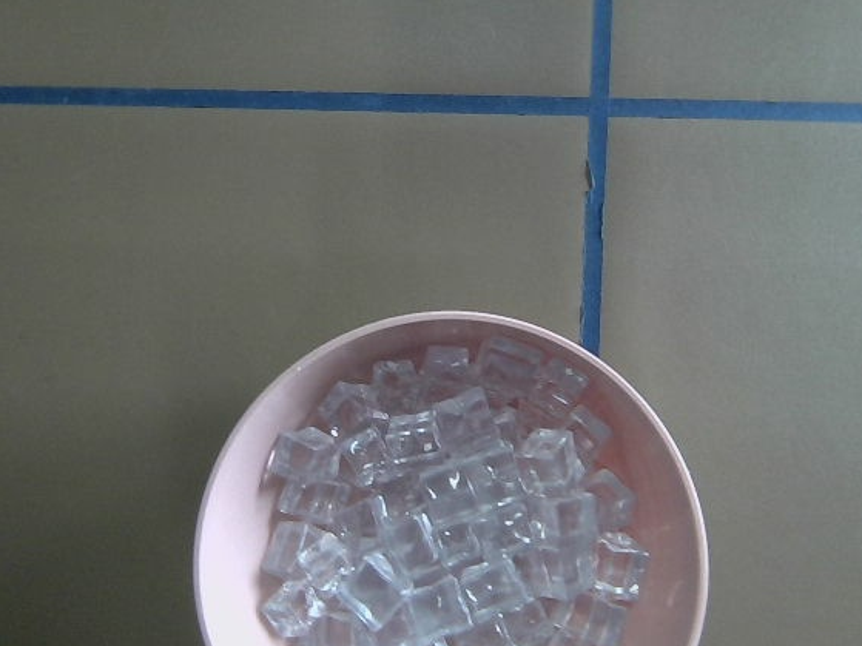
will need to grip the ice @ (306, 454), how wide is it 0.030m
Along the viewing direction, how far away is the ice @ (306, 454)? 0.326m
